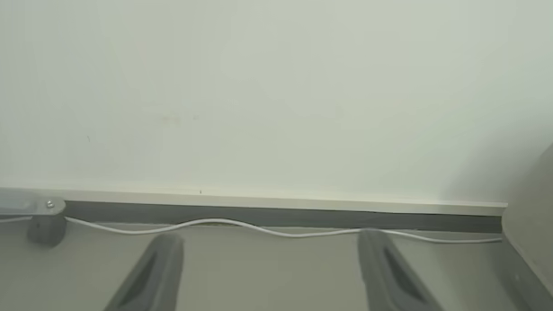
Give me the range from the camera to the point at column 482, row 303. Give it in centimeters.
Around 72.2 cm.

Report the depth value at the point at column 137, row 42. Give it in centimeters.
Around 64.4 cm.

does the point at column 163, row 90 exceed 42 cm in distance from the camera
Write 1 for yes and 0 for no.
1

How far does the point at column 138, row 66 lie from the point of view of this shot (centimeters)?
Around 66.2 cm.

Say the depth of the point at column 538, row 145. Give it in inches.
Around 31.6 in.

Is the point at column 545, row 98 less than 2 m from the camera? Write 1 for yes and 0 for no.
1

